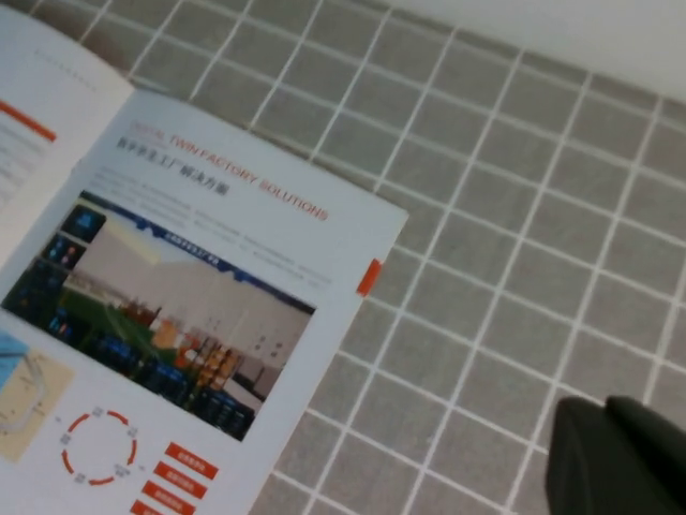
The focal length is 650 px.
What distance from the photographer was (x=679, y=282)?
1.321 feet

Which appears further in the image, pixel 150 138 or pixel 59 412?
pixel 150 138

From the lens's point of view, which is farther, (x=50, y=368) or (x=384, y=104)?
(x=384, y=104)

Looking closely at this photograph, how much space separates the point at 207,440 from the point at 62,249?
0.154m

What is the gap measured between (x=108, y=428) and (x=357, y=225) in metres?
0.192

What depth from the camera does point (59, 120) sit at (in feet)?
1.472

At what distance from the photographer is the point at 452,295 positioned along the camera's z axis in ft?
1.320

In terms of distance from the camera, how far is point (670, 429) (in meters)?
0.102

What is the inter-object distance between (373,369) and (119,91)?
262 mm

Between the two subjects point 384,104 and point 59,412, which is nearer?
point 59,412

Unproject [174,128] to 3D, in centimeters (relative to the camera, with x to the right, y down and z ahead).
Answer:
(-11.4, -9.8, 44.5)

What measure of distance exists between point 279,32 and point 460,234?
0.201 metres

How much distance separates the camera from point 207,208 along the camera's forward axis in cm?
42.3

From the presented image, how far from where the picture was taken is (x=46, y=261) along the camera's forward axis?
16.19 inches

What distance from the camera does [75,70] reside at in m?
0.463

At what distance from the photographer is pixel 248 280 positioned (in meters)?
0.405

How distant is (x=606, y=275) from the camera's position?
406mm

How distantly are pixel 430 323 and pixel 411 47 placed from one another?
20.5 cm

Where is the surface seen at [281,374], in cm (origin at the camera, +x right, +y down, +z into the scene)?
(-3.5, 6.1, 38.5)

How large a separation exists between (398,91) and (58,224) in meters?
0.243

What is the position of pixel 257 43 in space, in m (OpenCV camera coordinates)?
(-0.060, -0.164, 0.471)
